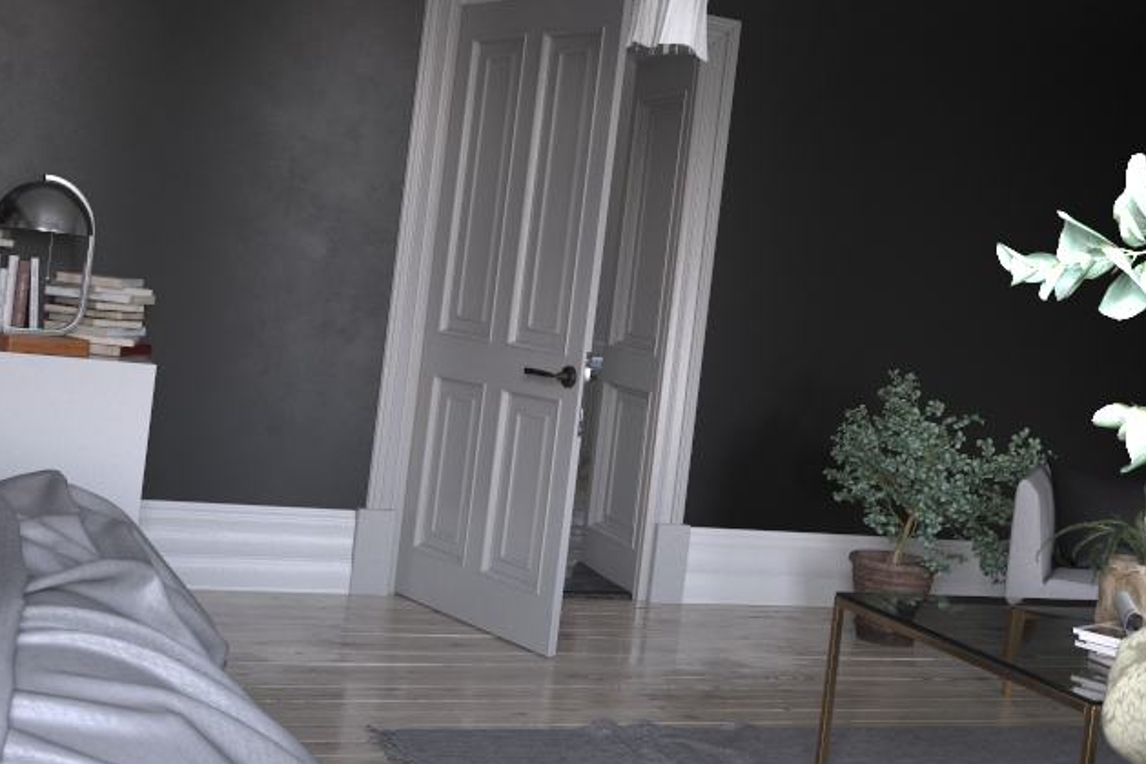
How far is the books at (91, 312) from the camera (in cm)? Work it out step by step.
Opposite edges: (44, 311), (144, 312)
Real size ≈ 35.3 cm
Apparent size = sqrt((144 - 44)^2 + (312 - 311)^2) = 100 px
Focal length ≈ 1620 px
Distance = focal length * real size / apparent size = 1620 * 35.3 / 100 = 571.9 cm
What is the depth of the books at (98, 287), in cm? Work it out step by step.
Opposite edges: (47, 285), (153, 293)
Real size ≈ 37.8 cm
Apparent size = sqrt((153 - 47)^2 + (293 - 285)^2) = 106 px
Distance = focal length * real size / apparent size = 1620 * 37.8 / 106 = 577.7 cm
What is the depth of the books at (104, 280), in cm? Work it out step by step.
Opposite edges: (55, 277), (144, 285)
Real size ≈ 31.6 cm
Apparent size = sqrt((144 - 55)^2 + (285 - 277)^2) = 89 px
Distance = focal length * real size / apparent size = 1620 * 31.6 / 89 = 575.2 cm
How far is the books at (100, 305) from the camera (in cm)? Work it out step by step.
Opposite edges: (45, 306), (143, 311)
Real size ≈ 34.8 cm
Apparent size = sqrt((143 - 45)^2 + (311 - 306)^2) = 98 px
Distance = focal length * real size / apparent size = 1620 * 34.8 / 98 = 575.3 cm
